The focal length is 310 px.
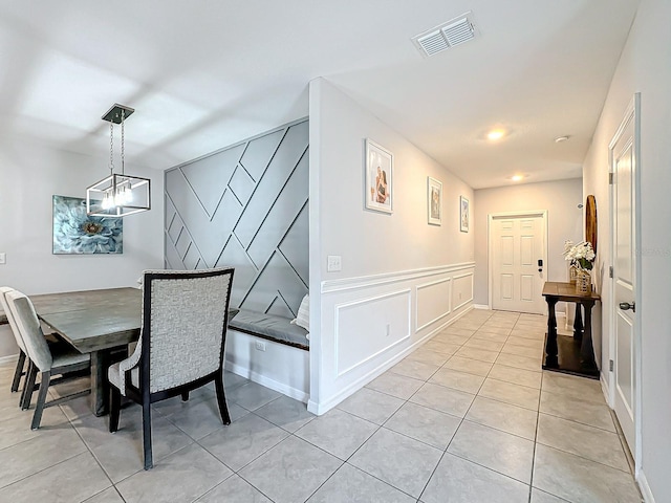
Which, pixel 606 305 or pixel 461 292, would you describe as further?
pixel 461 292

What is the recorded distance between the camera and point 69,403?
238 cm

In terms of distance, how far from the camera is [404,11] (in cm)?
163

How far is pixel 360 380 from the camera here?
2684 mm

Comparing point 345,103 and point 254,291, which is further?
point 254,291

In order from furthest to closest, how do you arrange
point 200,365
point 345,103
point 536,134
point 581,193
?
point 581,193, point 536,134, point 345,103, point 200,365

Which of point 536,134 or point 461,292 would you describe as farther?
point 461,292

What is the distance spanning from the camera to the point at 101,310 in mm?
2420

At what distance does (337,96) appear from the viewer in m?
2.42

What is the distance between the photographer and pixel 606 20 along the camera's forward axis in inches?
67.1

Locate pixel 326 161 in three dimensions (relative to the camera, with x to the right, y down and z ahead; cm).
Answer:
(-7, -67, 230)

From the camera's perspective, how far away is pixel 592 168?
11.2 ft

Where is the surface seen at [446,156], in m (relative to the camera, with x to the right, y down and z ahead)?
(1.48, -1.27, 4.12)

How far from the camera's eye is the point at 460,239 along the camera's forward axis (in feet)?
17.5

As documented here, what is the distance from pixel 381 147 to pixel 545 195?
4.18 meters

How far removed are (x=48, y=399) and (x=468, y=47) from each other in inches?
157

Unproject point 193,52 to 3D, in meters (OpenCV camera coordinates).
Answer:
(-0.92, -1.28, 1.98)

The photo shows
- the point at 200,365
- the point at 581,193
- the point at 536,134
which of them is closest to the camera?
the point at 200,365

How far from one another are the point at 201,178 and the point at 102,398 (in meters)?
2.81

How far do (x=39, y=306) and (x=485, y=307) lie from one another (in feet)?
21.4

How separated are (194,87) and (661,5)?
272 cm

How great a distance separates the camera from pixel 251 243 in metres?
3.52

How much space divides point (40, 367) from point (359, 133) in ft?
9.48
